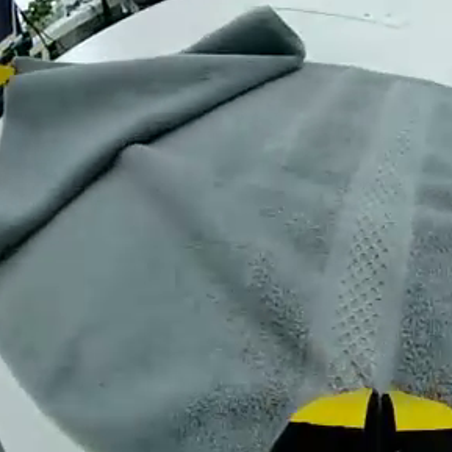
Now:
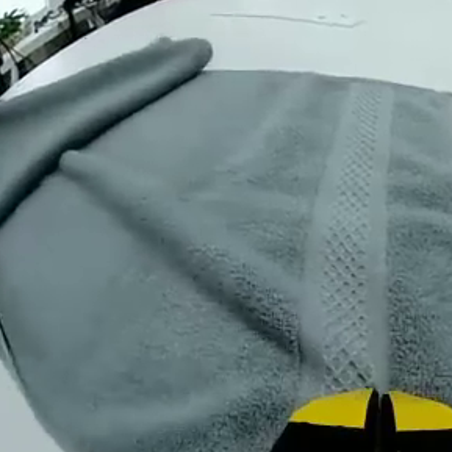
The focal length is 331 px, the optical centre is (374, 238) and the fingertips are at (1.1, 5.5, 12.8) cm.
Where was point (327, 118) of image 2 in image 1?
[366, 113]
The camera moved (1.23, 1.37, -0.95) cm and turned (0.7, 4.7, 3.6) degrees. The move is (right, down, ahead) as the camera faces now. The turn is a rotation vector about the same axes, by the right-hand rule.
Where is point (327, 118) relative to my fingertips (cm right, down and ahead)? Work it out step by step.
Same point in image 1: (366, 113)
Lens distortion: too large to triangulate
Depth by eye ≈ 22.0 cm
Right of the camera ≈ -3.3 cm
Down from the camera ≈ -8.5 cm
From the fingertips = (right, down, depth) - fingertips = (-3.3, -8.5, 22.0) - (1.1, 5.5, 12.8) = (-4.4, -14.0, 9.2) cm
Between the fingers? no
